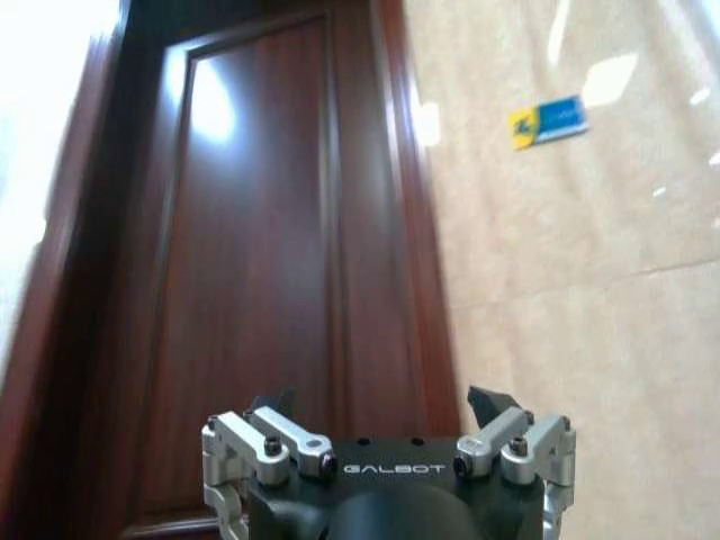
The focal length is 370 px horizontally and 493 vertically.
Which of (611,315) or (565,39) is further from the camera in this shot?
(565,39)

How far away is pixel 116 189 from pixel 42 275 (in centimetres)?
18.1

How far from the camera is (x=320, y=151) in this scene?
701mm

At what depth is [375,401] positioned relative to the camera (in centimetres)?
53.0

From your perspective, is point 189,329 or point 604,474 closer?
point 604,474

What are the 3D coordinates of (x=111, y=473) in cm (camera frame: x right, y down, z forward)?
(-39.1, 23.2, 56.9)

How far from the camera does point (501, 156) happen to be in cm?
61.4

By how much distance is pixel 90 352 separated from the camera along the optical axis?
0.63 m

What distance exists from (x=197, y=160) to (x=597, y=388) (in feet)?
2.50

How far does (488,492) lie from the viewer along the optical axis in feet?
0.38

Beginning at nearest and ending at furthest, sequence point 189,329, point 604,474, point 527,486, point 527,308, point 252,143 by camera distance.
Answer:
point 527,486, point 604,474, point 527,308, point 189,329, point 252,143

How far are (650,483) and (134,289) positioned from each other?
2.708 feet

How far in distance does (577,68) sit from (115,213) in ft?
2.92

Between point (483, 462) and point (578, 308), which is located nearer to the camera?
point (483, 462)

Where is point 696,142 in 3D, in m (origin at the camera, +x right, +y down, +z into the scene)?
(0.513, -0.152, 0.564)

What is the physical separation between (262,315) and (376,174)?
0.27m

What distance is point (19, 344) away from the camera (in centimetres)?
56.8

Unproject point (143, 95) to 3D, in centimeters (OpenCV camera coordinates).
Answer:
(-49.5, -30.3, 82.7)

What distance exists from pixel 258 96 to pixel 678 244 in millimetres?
769

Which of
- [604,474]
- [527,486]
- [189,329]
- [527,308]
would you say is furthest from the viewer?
[189,329]

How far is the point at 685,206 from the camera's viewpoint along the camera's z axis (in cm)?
53.3

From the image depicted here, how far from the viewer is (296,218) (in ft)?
2.19

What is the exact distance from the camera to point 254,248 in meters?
0.67
